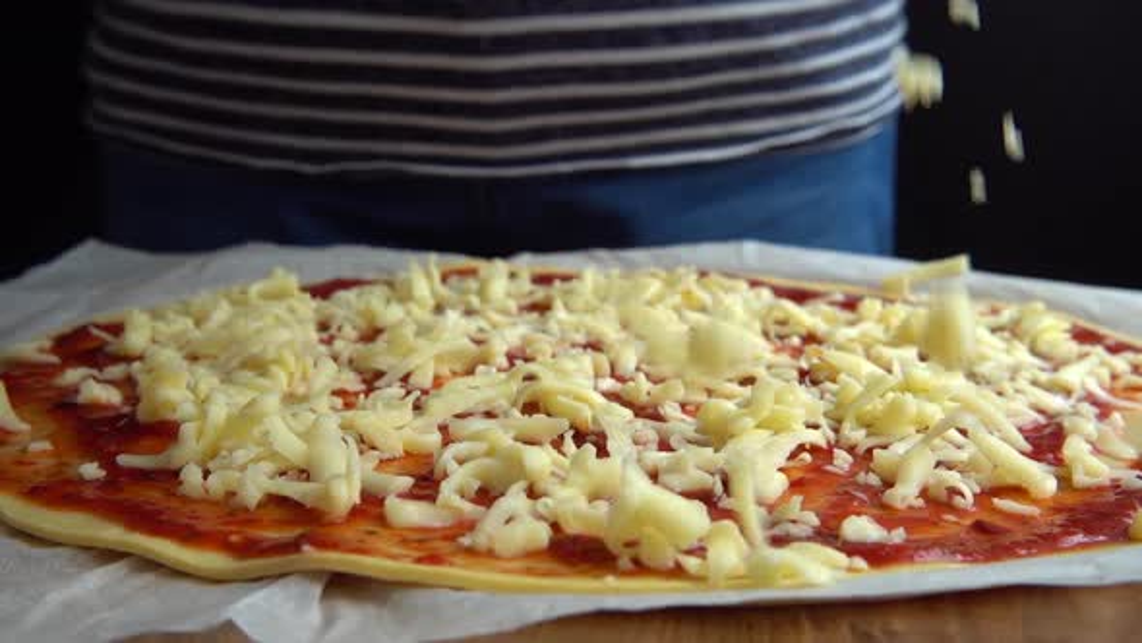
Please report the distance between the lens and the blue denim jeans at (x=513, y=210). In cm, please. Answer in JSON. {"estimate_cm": 106.8}
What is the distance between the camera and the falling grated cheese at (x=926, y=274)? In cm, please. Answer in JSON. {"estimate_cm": 100.6}
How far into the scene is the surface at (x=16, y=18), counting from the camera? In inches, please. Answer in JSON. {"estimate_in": 49.5}
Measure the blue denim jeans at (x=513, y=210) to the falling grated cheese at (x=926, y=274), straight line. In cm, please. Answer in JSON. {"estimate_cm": 18.0}
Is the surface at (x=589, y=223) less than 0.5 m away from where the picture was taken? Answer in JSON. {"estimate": false}
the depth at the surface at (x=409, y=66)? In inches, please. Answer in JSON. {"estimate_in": 40.8}
